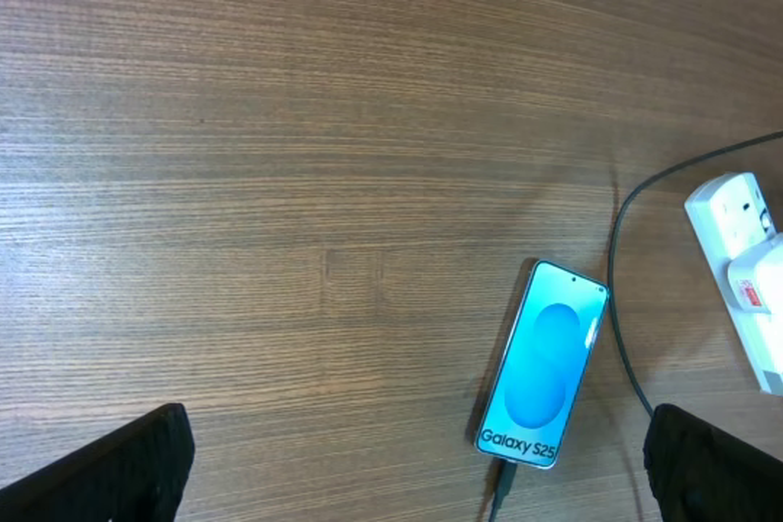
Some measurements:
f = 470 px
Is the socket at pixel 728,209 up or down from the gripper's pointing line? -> down
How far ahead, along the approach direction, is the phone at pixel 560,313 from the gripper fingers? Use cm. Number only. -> 22.7
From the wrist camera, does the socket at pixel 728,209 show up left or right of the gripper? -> right
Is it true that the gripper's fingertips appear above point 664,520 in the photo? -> yes
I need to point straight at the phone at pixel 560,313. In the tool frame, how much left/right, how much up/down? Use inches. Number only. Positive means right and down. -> [4.0, 4.6]
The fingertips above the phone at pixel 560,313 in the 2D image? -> no
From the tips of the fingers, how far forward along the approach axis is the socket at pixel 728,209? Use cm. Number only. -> 28.6
